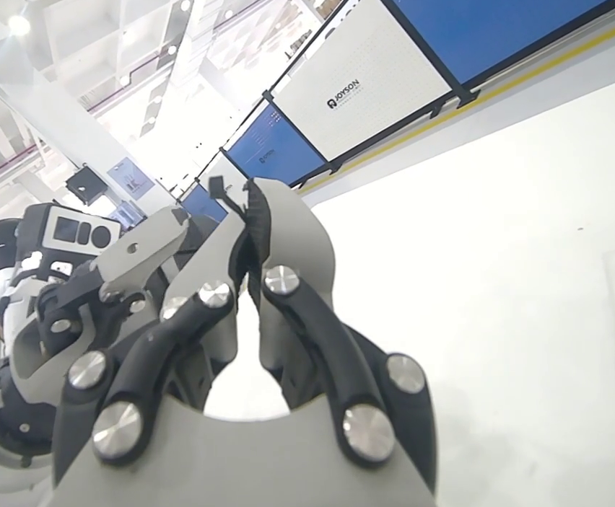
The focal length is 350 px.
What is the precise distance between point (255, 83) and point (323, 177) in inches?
195.84

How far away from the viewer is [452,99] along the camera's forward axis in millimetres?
2321

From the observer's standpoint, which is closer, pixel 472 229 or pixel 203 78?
pixel 472 229

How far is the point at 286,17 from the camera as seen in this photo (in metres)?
6.90

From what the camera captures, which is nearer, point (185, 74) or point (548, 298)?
point (548, 298)

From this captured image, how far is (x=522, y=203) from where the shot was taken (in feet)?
1.13

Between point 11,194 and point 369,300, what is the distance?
26.304 ft

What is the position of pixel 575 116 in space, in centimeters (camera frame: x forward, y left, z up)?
(37.5, -27.6, 14.8)

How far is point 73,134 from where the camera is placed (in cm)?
430.6

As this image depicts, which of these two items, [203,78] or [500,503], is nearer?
[500,503]

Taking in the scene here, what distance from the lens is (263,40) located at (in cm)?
682.4

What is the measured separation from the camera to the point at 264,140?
129.69 inches

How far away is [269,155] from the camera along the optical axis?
345.1 centimetres

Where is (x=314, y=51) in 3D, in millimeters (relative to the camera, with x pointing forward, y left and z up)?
(2371, -62, 1566)

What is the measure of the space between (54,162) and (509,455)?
7544 millimetres

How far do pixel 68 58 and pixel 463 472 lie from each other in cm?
741.8

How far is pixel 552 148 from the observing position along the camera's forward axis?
36.6 centimetres
